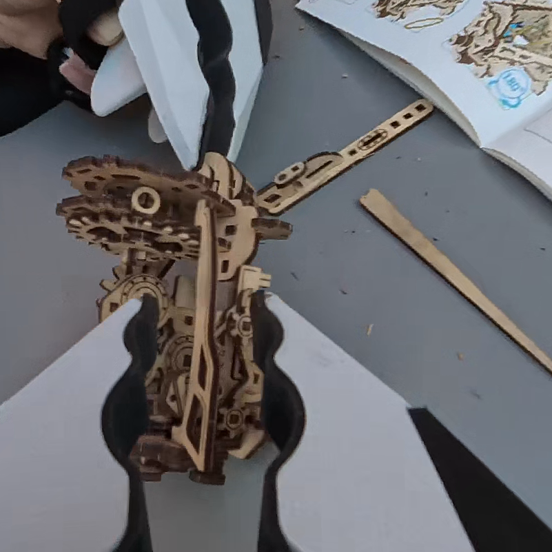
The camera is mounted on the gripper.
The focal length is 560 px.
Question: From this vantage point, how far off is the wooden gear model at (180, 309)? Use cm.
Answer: roughly 17.3 cm

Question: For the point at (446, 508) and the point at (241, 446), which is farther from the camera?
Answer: the point at (241, 446)

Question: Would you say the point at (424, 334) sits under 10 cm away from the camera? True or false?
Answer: false

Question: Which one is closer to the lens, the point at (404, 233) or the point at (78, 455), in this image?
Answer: the point at (78, 455)

